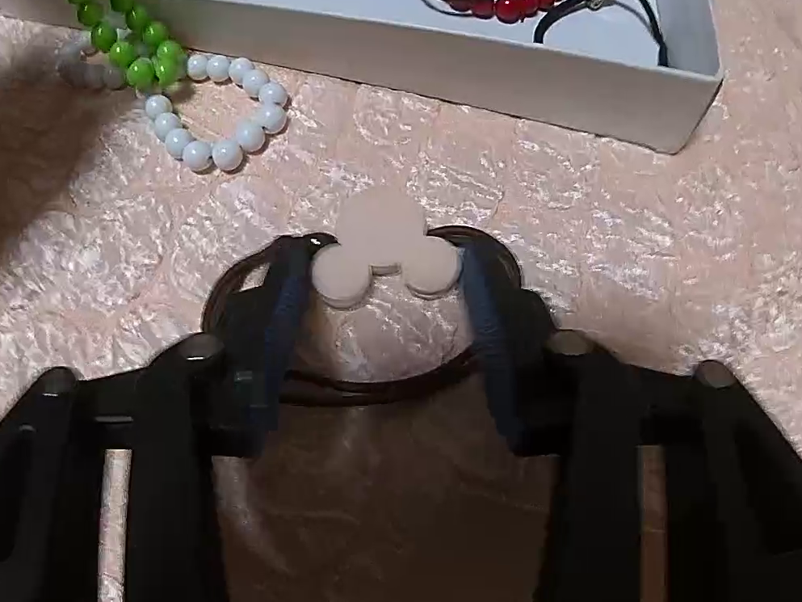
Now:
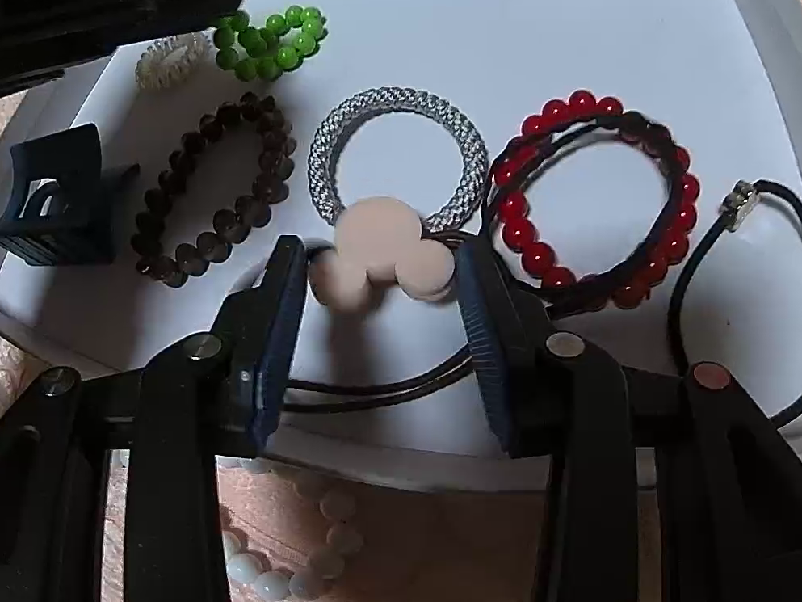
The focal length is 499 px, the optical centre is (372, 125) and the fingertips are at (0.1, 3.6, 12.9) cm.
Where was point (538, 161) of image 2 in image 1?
out of view
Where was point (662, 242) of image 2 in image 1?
out of view
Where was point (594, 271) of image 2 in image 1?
out of view
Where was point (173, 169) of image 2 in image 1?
out of view
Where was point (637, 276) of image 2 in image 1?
out of view
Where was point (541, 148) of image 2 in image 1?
out of view
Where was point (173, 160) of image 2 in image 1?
out of view
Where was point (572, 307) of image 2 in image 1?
[462, 7]
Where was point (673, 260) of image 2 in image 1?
[543, 5]
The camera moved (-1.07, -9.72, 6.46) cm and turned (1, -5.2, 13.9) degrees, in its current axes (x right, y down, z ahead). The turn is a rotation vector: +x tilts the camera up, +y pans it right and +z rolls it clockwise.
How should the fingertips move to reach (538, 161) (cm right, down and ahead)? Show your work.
Match in image 1: out of view, so can't triangulate
Depth ≈ 14.1 cm
Right of the camera ≈ 4.9 cm
Down from the camera ≈ 1.0 cm
Offset = (right, down, depth) - fingertips = (4.9, 1.0, 14.1) - (0.1, 3.6, 12.9) = (4.8, -2.6, 1.2) cm
If I closed now, would that point be between the fingertips? no
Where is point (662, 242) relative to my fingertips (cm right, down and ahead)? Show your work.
Match in image 1: out of view, so can't triangulate
Depth ≈ 11.4 cm
Right of the camera ≈ 7.7 cm
Down from the camera ≈ 3.1 cm
Offset = (right, down, depth) - fingertips = (7.7, 3.1, 11.4) - (0.1, 3.6, 12.9) = (7.6, -0.5, -1.5) cm
If I closed now, would that point be between the fingertips? no
